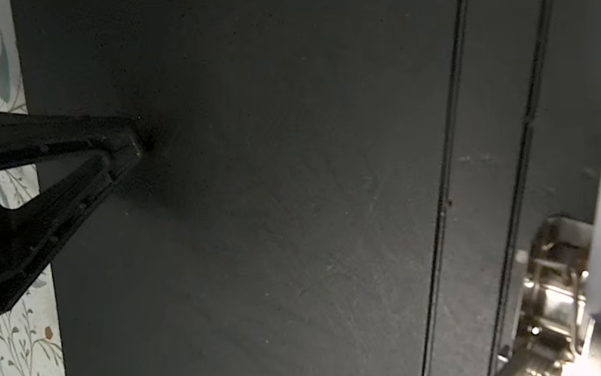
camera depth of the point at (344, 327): 0.166m
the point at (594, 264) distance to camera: 0.106m
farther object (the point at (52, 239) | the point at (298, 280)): The point at (52, 239)
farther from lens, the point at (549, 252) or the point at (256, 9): The point at (256, 9)
